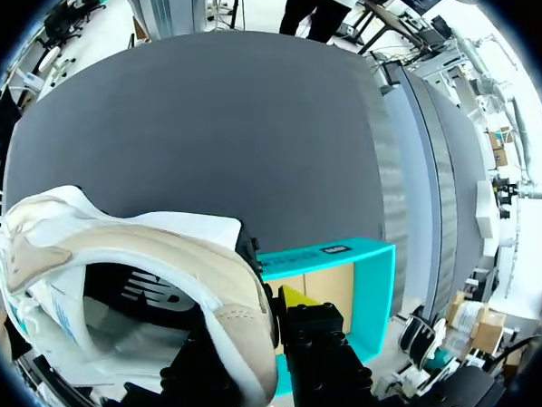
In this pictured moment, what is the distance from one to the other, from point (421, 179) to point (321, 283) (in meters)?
0.719

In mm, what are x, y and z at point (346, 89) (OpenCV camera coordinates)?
(235, -356, 485)

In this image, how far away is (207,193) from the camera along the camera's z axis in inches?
14.83

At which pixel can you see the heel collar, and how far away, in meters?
(242, 327), 0.059 meters

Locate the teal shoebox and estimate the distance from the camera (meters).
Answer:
(341, 276), 0.433 meters

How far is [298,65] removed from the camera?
17.76 inches

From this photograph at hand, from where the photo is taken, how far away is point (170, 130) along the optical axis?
36.3 centimetres

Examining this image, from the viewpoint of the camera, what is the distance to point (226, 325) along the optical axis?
58mm

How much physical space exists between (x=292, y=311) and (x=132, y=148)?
45.1 cm

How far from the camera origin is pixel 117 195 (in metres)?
0.326

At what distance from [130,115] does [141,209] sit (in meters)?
0.241

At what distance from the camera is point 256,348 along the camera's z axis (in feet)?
0.179

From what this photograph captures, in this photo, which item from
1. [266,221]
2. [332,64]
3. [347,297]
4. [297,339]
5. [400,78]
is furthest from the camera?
[400,78]

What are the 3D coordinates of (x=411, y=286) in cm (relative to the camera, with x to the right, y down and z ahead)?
(75.4, 43.2, 74.9)

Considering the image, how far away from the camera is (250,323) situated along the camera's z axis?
0.061 m

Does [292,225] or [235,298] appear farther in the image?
[292,225]

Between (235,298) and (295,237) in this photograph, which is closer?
(235,298)

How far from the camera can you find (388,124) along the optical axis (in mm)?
519

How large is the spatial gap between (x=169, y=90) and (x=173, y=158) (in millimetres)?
189
